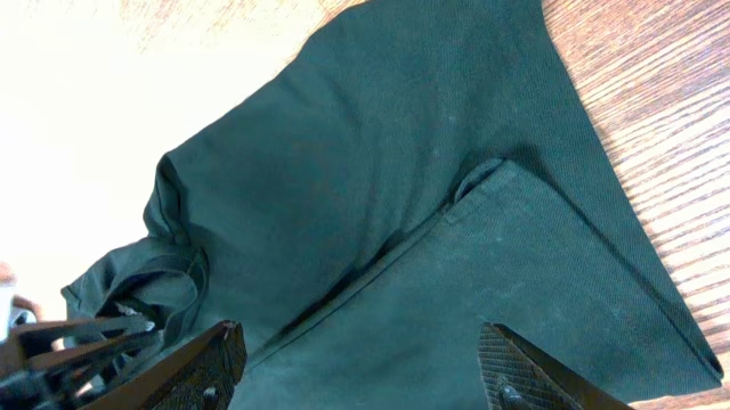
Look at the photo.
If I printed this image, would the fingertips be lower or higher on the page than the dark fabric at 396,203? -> The fingertips are lower in the image.
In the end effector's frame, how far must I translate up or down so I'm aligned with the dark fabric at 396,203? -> For the arm to point straight at the dark fabric at 396,203, its up/down shift in the tool frame is 2.7 cm down.
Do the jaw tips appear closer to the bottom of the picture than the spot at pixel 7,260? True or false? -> True.
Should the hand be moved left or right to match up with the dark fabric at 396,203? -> To reach the dark fabric at 396,203, the hand has to go right.
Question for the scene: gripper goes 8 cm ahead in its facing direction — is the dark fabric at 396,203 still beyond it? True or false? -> true
